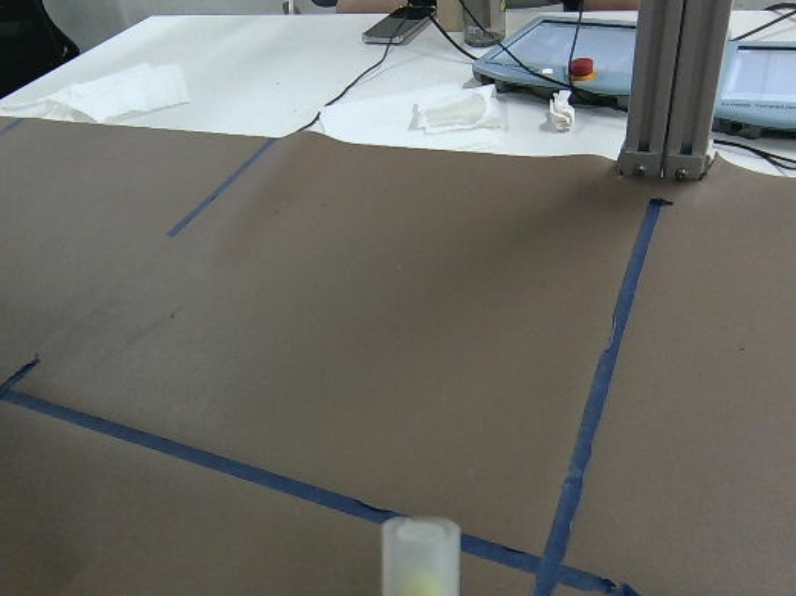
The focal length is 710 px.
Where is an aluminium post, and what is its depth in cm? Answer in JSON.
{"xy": [676, 66], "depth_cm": 52.3}
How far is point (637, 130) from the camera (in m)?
0.568
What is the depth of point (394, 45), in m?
1.230
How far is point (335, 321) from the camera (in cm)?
51.9
